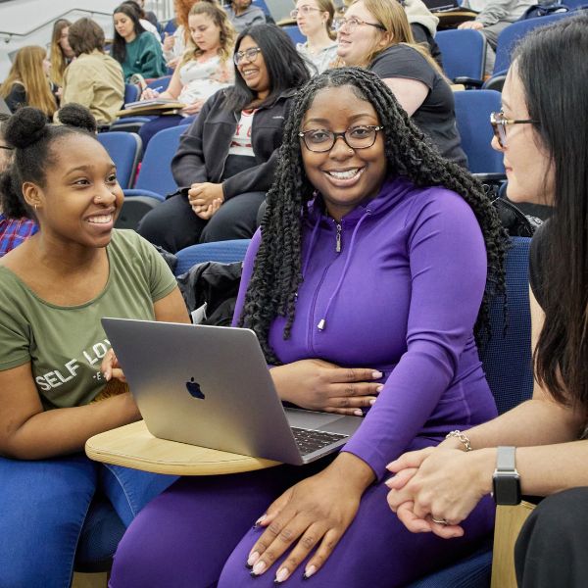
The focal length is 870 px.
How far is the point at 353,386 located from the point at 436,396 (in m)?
0.17

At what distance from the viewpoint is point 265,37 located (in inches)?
130

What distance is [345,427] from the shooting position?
157 cm

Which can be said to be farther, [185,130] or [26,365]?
[185,130]

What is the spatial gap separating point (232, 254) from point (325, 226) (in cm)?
51

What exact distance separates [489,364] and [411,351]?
1.11 ft

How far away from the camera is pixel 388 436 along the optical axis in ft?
4.74

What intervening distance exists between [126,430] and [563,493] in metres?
0.84

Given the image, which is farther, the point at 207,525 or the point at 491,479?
the point at 207,525

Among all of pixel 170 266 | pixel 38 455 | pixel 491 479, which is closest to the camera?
pixel 491 479

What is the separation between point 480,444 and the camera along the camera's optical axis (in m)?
1.40

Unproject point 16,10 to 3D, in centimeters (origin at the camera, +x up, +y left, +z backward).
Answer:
(314, 307, -967)

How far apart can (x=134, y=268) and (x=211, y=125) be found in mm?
1544

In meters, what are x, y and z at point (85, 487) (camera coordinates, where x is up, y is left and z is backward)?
(-0.38, 0.41, -1.73)

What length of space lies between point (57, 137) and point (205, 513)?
35.4 inches

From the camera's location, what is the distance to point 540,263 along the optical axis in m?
1.42

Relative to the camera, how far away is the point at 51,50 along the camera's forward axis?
257 inches

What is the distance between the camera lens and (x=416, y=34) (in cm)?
434

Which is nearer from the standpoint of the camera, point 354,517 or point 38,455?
point 354,517

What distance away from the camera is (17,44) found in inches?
377

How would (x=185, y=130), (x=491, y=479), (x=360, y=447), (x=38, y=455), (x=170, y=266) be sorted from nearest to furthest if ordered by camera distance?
(x=491, y=479) → (x=360, y=447) → (x=38, y=455) → (x=170, y=266) → (x=185, y=130)

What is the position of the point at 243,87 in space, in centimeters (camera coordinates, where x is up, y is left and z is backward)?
(80, 20, -338)

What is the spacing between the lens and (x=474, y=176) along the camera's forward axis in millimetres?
1829
